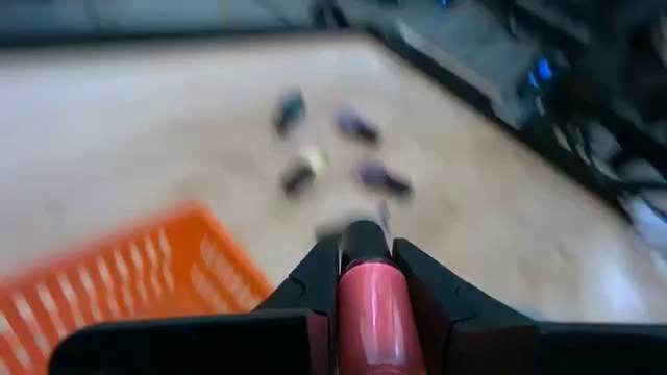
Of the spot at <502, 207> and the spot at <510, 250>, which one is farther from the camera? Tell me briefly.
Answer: The spot at <502, 207> is the farther one.
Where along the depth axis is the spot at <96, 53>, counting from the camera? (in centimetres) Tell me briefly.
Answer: Its depth is about 32.5cm.
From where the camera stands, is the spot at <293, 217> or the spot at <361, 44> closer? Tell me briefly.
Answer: The spot at <293, 217> is nearer the lens.
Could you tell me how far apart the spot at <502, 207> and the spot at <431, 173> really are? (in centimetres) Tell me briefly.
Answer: Straight line: 9.7cm.
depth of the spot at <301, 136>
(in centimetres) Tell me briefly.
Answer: The camera is 35.4cm from the spot at <301, 136>.
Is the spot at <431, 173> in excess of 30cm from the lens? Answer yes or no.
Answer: yes
